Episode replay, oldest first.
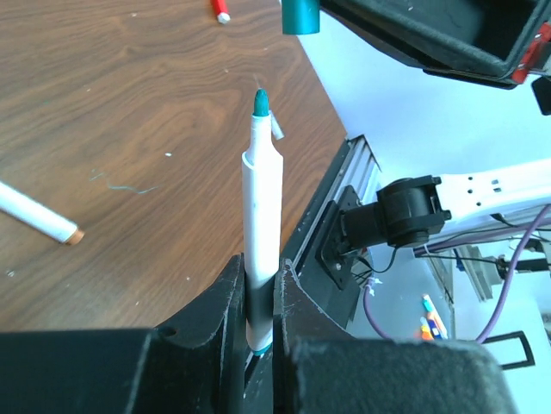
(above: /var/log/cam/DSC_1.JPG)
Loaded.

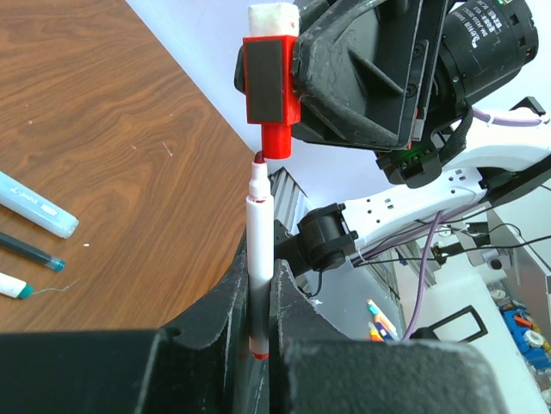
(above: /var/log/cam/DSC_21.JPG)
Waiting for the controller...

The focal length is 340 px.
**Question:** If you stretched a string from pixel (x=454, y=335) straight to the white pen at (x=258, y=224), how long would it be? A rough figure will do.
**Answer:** 232 centimeters

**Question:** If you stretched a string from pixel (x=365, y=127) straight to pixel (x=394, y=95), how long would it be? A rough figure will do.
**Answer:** 3 centimeters

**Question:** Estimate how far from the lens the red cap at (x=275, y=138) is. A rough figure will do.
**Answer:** 10 centimeters

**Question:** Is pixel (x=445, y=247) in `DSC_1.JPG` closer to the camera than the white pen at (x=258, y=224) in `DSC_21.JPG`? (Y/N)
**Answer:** N

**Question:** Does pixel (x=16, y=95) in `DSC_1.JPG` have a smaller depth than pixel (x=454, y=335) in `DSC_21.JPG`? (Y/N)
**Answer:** Y

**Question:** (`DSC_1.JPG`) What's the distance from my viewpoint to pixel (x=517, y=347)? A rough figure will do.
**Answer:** 183 centimeters

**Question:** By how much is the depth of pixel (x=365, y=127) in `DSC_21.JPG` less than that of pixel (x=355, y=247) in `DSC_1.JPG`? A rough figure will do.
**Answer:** 38 centimeters

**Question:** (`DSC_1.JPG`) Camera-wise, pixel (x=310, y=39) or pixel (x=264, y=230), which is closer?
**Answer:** pixel (x=264, y=230)

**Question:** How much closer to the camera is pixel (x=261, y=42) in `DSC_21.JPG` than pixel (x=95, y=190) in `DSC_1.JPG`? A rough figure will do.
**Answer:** 15 centimeters

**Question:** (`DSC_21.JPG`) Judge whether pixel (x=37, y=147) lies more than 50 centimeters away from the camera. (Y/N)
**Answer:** N

